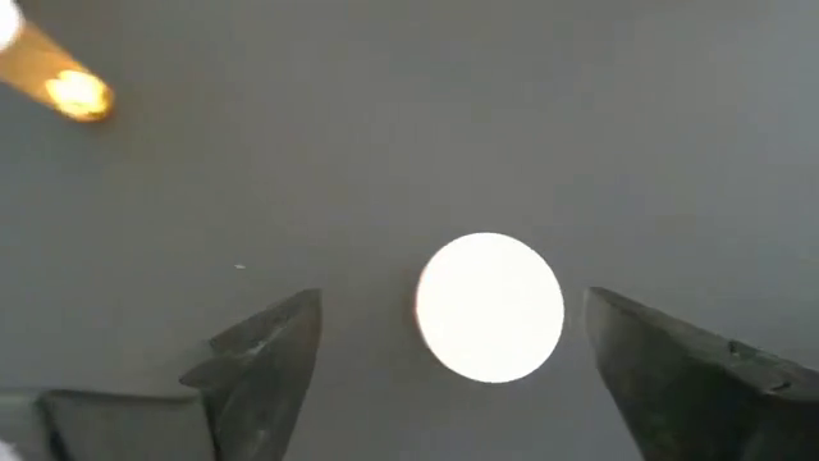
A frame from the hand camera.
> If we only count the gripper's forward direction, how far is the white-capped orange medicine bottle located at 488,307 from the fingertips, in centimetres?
That'd be 2.0 centimetres.
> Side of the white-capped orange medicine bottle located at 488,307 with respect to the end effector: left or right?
Confirmed: right.
